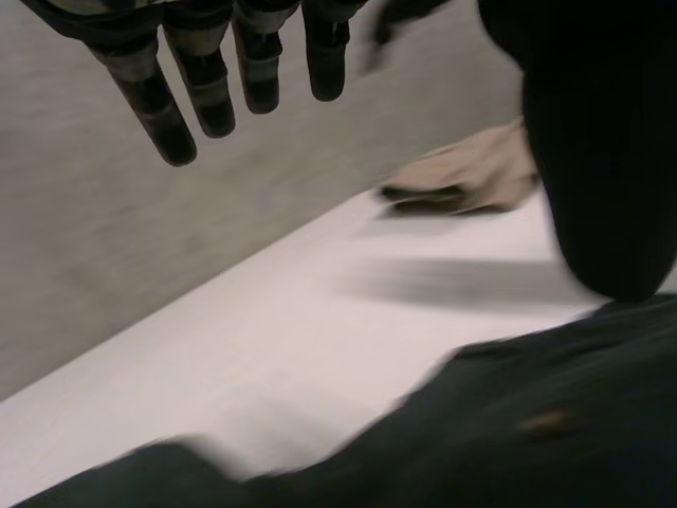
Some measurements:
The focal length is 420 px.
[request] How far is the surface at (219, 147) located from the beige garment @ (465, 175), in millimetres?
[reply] 444 millimetres.
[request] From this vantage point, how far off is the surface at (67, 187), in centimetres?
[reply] 60 centimetres.
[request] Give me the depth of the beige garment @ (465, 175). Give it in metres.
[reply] 0.56 metres.
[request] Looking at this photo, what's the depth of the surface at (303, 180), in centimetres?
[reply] 88 centimetres.
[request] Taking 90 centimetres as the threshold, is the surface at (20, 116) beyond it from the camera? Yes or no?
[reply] No.
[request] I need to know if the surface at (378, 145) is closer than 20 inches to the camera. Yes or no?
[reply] No.
